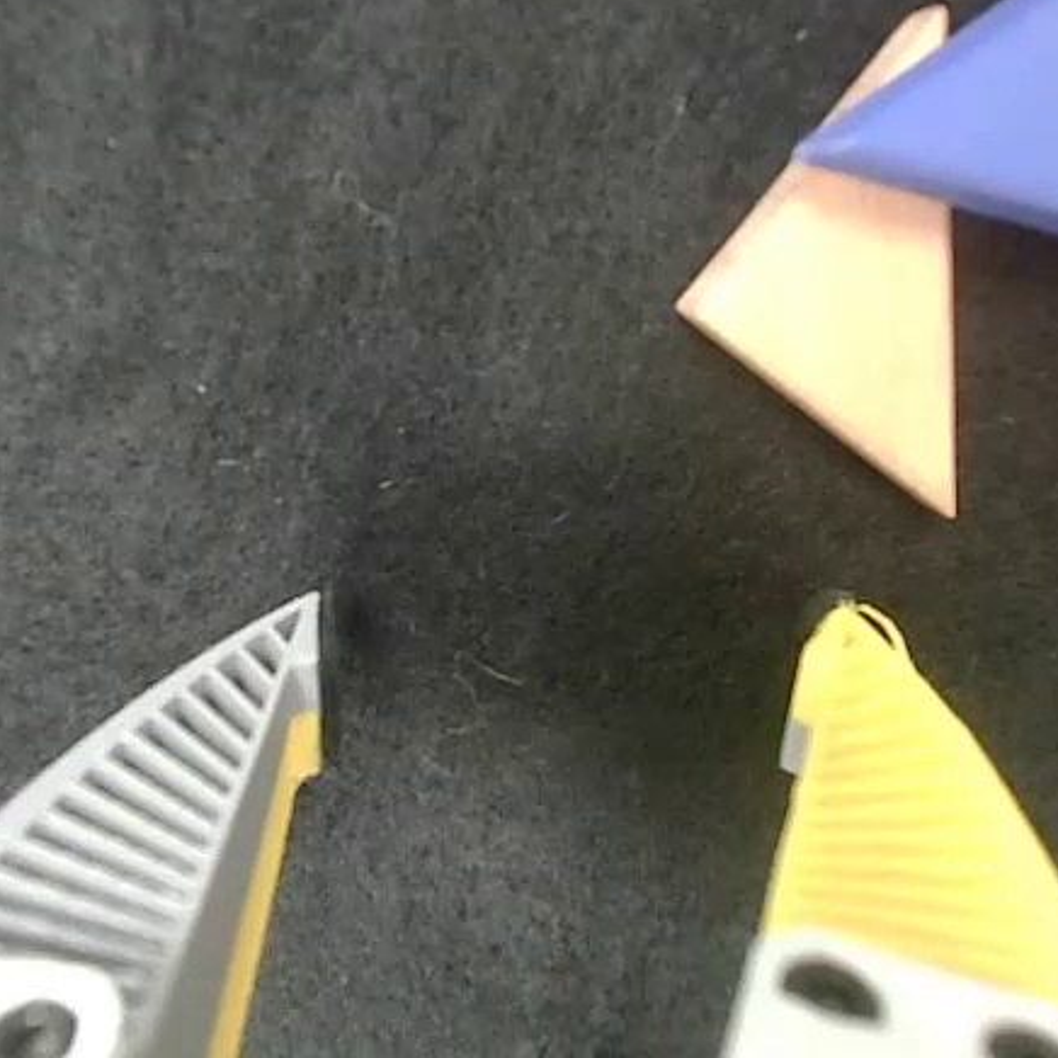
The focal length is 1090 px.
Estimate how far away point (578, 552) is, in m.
0.126
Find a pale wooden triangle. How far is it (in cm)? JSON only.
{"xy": [865, 343], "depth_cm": 11.1}
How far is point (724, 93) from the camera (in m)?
0.111
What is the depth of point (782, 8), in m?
0.108
